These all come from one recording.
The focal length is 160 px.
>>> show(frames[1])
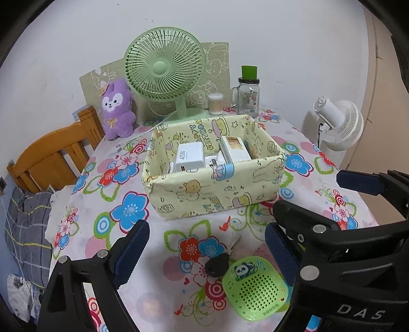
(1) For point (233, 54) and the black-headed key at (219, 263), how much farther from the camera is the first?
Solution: 26.8cm, approximately.
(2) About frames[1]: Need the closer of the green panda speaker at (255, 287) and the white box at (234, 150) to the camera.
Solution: The green panda speaker is nearer.
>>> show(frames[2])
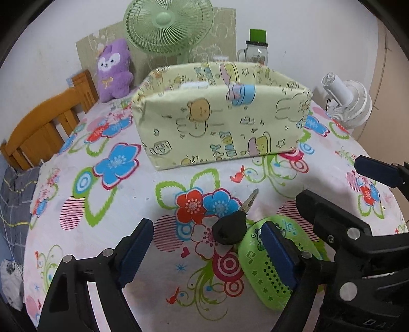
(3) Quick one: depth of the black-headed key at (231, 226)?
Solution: It's 14.1cm away.
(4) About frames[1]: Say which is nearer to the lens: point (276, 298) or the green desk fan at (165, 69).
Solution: Point (276, 298), I think.
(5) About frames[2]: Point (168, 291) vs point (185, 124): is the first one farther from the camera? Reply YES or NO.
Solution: NO
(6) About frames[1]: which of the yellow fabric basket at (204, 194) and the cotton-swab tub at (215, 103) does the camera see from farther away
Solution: My answer is the cotton-swab tub.
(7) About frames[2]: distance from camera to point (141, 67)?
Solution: Depth: 42.9cm.
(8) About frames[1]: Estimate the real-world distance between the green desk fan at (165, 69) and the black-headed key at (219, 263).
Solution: roughly 40.5cm
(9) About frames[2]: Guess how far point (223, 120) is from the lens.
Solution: I'd estimate 14.5cm.
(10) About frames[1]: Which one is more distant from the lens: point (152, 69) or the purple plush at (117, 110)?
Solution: The purple plush at (117, 110) is further away.
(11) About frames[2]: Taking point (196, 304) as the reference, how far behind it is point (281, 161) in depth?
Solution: Point (281, 161) is farther by 9.5cm.
